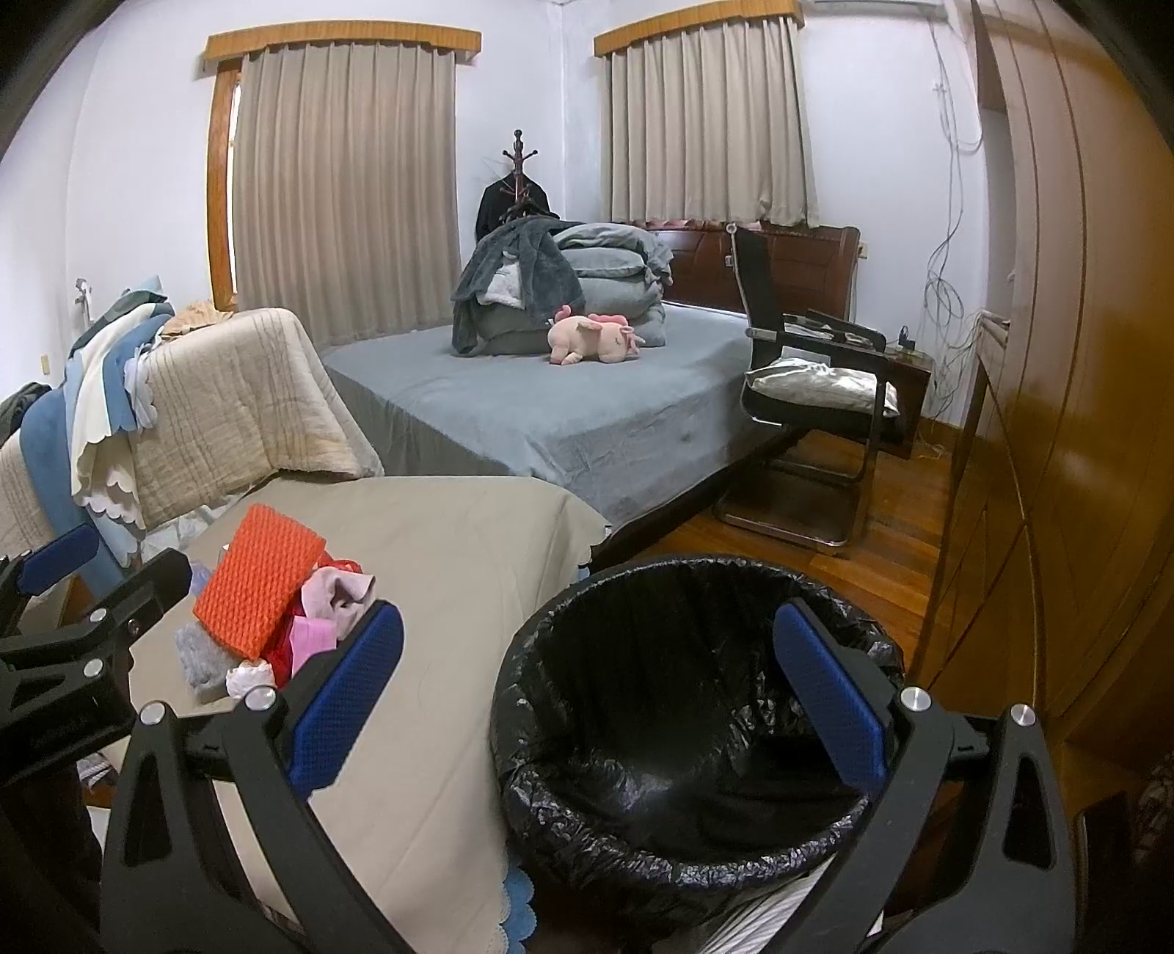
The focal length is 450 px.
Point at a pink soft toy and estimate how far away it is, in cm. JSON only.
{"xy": [609, 339], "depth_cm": 139.1}
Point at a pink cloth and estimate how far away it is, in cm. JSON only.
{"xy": [312, 637], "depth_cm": 30.3}
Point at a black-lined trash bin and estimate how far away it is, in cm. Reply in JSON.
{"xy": [666, 776], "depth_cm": 40.1}
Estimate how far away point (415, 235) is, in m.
2.38
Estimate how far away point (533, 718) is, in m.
0.30
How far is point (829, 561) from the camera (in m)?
1.21
